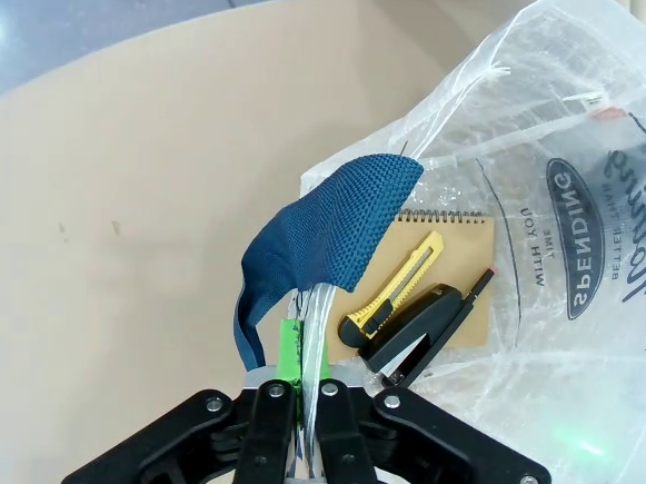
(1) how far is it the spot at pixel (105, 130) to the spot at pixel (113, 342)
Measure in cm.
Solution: 21.8cm.
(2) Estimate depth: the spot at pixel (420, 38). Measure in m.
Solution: 0.469m.
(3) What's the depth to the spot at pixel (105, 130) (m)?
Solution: 0.370m.
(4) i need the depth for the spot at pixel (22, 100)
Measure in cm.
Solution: 34.5cm.
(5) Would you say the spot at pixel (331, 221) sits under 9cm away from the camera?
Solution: No.
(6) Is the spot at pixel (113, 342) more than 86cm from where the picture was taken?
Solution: No.
